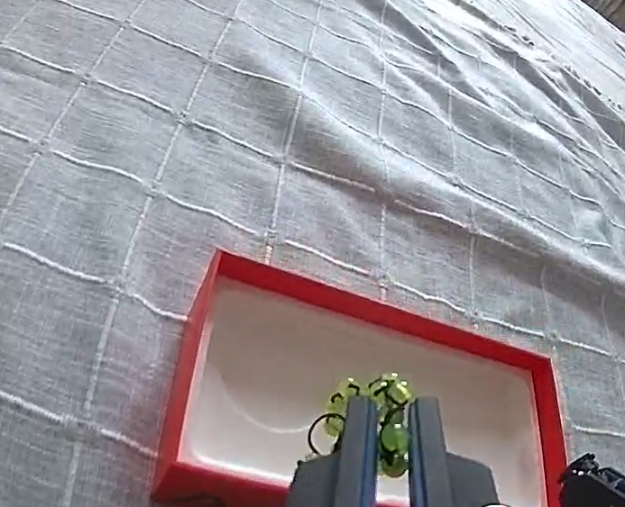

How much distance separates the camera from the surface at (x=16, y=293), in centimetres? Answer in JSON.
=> {"answer_cm": 22.9}
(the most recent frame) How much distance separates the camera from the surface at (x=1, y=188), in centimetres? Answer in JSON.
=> {"answer_cm": 25.6}
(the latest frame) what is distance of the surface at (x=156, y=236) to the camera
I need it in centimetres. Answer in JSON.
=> {"answer_cm": 28.4}
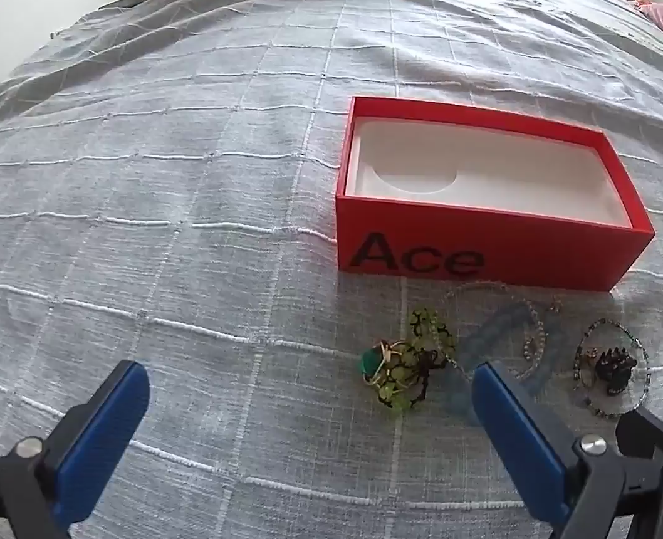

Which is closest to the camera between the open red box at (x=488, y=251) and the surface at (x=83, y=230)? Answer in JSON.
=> {"answer": "open red box at (x=488, y=251)"}
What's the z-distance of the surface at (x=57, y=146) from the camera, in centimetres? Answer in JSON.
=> {"answer_cm": 30.1}
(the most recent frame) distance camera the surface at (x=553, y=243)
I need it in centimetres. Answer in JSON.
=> {"answer_cm": 17.3}
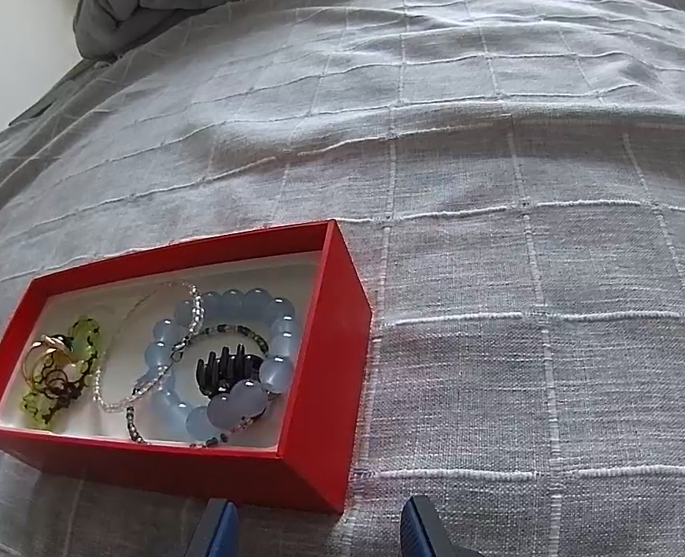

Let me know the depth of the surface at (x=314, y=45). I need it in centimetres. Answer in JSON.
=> {"answer_cm": 48.8}
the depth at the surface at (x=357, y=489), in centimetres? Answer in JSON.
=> {"answer_cm": 16.4}
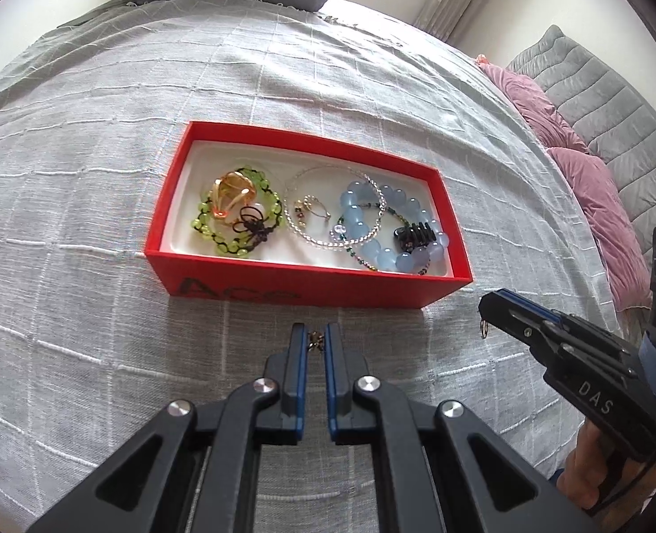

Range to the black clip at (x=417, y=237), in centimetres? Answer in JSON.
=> {"answer_cm": 15.9}
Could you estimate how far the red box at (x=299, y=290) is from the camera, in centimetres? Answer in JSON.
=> {"answer_cm": 14.2}
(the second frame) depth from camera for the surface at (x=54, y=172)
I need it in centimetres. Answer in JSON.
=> {"answer_cm": 27.6}
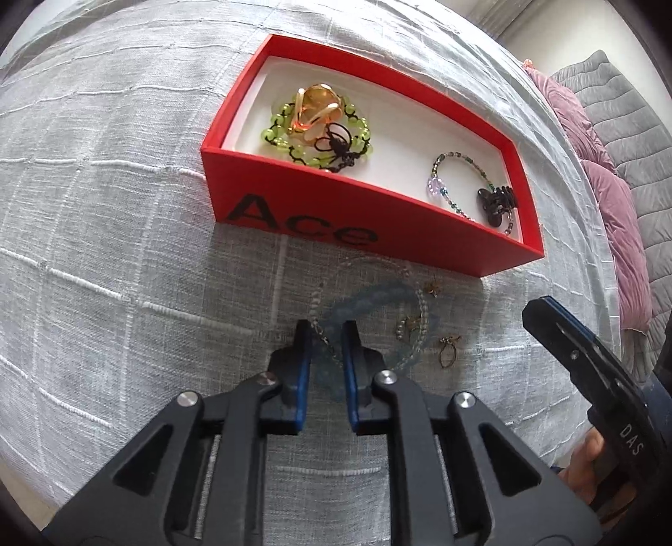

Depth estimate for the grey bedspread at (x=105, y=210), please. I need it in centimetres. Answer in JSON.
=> {"answer_cm": 10.0}
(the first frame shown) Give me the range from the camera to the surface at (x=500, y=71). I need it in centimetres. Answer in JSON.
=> {"answer_cm": 64.3}
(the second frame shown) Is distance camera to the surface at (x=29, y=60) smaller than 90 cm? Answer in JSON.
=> {"answer": true}
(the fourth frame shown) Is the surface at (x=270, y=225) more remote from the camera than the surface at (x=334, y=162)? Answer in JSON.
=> {"answer": false}
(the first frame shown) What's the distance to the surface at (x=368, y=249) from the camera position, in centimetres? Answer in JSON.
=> {"answer_cm": 34.3}
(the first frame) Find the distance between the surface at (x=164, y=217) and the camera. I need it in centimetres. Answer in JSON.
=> {"answer_cm": 29.2}
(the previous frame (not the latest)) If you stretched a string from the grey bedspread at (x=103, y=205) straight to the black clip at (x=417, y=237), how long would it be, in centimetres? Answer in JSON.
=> {"answer_cm": 21.8}
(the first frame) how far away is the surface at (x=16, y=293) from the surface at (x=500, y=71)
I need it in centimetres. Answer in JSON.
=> {"answer_cm": 60.7}
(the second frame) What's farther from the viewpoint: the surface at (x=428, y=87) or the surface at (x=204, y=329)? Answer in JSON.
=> {"answer": "surface at (x=428, y=87)"}
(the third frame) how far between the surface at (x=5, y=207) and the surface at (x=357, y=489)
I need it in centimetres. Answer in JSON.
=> {"answer_cm": 55.7}
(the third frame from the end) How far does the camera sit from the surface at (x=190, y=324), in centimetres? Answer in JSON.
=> {"answer_cm": 18.1}
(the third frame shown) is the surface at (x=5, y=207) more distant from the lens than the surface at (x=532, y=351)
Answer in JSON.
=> {"answer": true}
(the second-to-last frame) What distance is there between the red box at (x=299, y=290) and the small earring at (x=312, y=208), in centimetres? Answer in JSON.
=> {"answer_cm": 4.9}
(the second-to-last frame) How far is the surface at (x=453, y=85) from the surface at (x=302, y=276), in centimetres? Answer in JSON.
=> {"answer_cm": 74.1}
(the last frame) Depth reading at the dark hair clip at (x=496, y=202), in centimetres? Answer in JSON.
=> {"answer_cm": 11.9}
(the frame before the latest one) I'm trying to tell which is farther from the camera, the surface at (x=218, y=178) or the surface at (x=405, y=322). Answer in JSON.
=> {"answer": "surface at (x=405, y=322)"}
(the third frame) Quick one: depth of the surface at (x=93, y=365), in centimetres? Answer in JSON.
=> {"answer_cm": 19.7}
